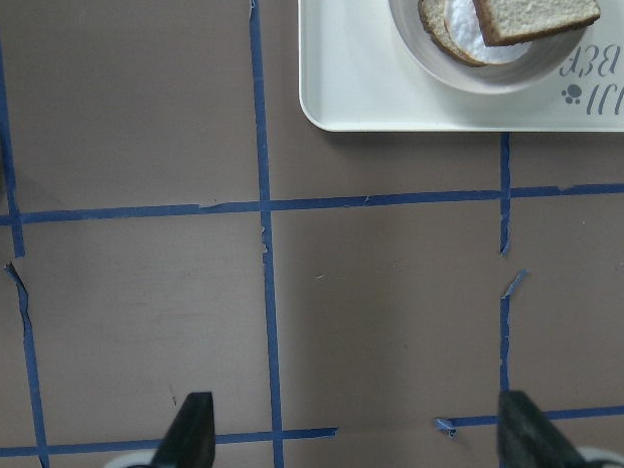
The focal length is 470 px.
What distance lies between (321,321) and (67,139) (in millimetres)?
300

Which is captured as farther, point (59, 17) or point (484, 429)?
point (484, 429)

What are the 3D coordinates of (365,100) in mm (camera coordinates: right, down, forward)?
(52, -128, 447)

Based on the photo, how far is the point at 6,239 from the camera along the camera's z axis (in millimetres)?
450

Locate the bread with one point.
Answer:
(533, 10)

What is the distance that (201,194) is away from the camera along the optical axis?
0.453m

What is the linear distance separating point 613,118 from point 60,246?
0.556 meters

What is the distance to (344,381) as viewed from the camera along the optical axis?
1.566 feet

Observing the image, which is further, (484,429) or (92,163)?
(484,429)

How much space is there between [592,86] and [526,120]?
0.074 metres

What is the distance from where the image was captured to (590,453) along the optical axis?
0.495m

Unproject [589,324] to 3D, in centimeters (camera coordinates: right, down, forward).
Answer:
(28.6, 9.4, 47.8)

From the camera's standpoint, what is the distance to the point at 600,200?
18.33 inches

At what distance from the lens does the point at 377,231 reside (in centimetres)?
46.1

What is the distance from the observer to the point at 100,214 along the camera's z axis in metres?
0.451

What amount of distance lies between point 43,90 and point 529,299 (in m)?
0.513

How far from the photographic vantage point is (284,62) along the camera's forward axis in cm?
44.3
